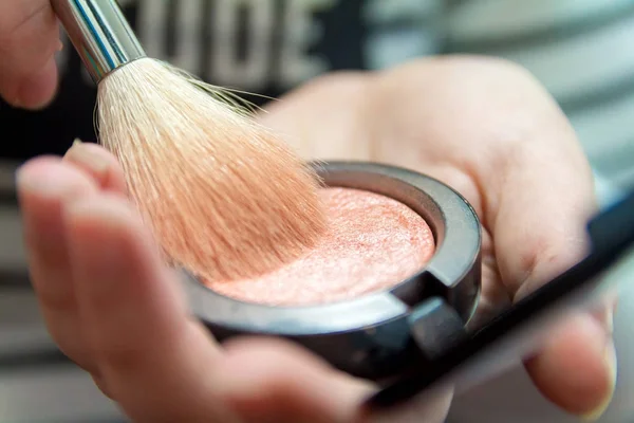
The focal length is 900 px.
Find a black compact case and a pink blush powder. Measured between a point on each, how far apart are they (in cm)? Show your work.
Black compact case: at (378, 314), depth ≈ 15.7 cm
Pink blush powder: at (346, 254), depth ≈ 18.4 cm
Gap across the image ≈ 1.0 cm
Depth gap = 18.4 - 15.7 = 2.7 cm
Total distance = sqrt(gap across the image^2 + depth gap^2) = sqrt(1.0^2 + 2.7^2) = 2.9 cm
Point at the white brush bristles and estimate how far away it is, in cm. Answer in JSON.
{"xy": [207, 175], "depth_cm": 18.0}
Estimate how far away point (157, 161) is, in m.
0.182
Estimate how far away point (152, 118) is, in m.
0.186
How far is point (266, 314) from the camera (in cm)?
15.9
